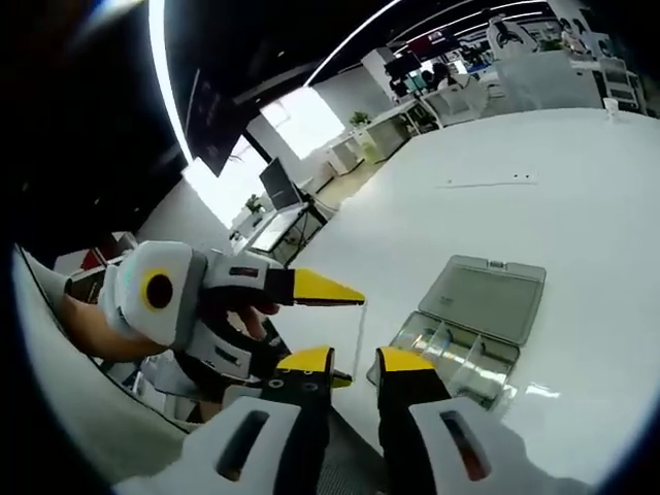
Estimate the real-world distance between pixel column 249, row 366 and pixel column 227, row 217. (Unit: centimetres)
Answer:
Around 443.8cm
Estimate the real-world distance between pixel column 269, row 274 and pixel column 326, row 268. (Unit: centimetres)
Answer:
Around 49.7cm
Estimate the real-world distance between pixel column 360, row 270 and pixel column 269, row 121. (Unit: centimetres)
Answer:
Around 495.3cm
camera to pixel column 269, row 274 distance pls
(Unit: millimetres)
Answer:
Around 143mm
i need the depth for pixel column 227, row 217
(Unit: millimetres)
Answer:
Around 3844mm
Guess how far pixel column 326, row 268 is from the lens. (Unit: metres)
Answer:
Around 0.639m
